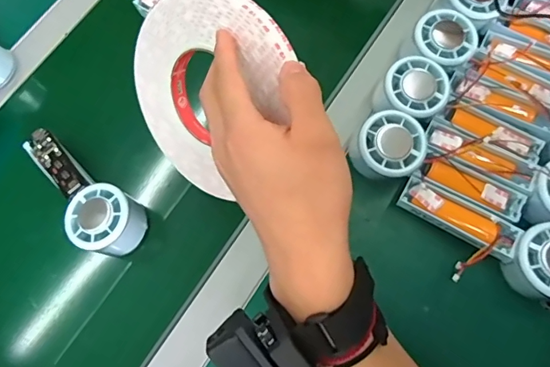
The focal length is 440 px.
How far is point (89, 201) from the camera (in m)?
0.402
